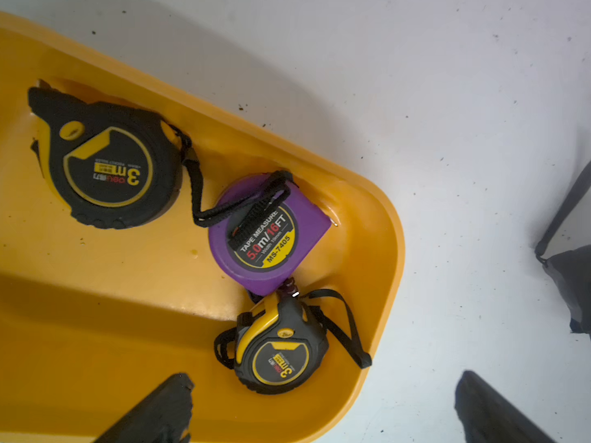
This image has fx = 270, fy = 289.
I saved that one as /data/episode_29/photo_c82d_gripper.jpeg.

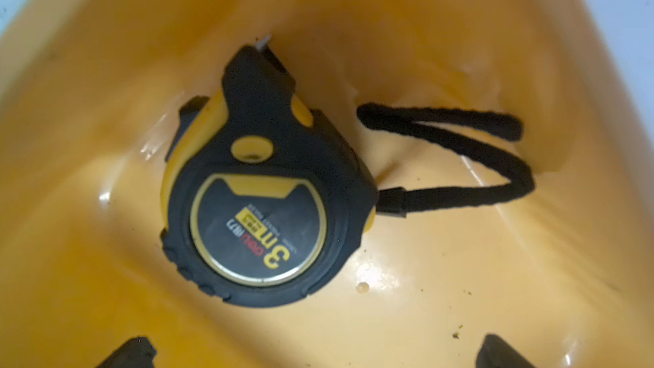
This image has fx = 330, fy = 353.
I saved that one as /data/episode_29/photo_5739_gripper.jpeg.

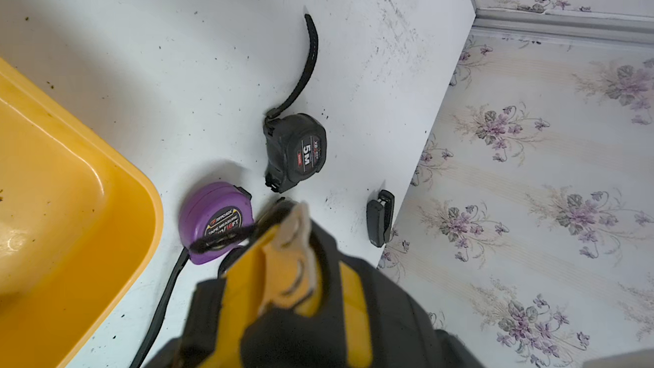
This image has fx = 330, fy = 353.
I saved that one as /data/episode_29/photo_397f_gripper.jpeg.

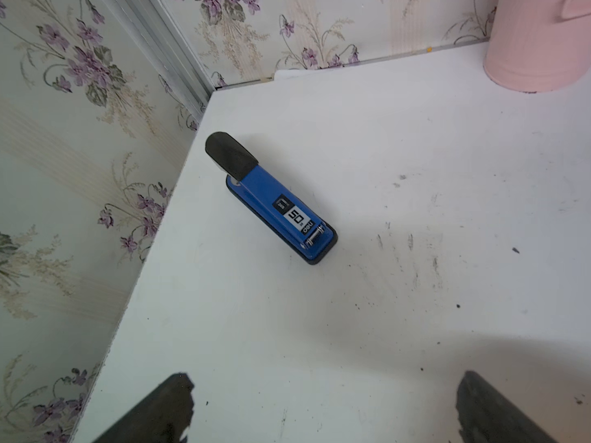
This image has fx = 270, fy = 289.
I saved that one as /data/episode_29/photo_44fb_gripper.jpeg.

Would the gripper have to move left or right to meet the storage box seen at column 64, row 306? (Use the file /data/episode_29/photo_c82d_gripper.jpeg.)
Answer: Left.
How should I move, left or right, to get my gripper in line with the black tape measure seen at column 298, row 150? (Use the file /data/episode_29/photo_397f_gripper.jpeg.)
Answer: Left.
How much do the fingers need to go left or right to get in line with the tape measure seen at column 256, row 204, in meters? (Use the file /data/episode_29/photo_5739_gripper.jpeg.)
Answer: 0.018 m to the left.
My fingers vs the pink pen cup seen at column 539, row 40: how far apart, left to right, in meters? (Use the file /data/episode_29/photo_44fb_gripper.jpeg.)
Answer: 0.178 m to the right.
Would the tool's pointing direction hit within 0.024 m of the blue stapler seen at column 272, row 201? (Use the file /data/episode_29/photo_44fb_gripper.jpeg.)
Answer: No.
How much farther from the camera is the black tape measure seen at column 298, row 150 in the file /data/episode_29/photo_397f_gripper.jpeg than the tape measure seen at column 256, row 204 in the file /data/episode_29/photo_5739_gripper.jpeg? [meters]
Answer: 0.252 m.
